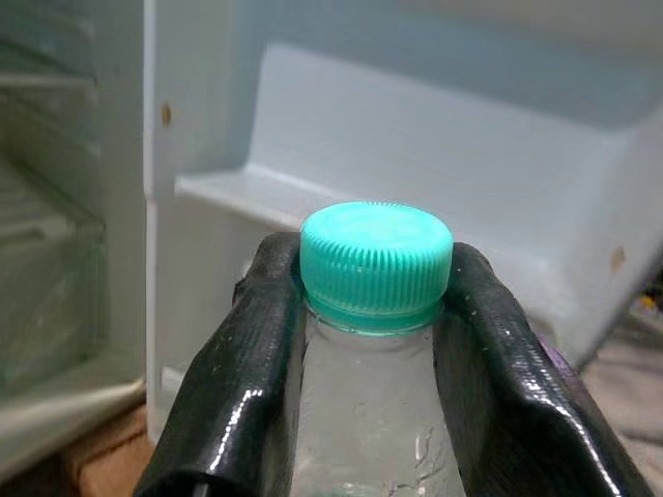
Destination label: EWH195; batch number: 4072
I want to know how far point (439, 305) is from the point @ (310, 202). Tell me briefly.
~27.8 centimeters
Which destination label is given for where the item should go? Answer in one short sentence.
The destination label is EWH195.
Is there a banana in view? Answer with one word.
No
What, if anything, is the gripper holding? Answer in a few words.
A clear bottle with a teal cap
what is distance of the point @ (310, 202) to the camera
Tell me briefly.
Somewhere near 35.0 centimeters.
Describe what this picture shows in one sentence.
A gripper with two shiny black fingers holds a clear bottle with a teal cap in front of an open, mostly empty fridge.
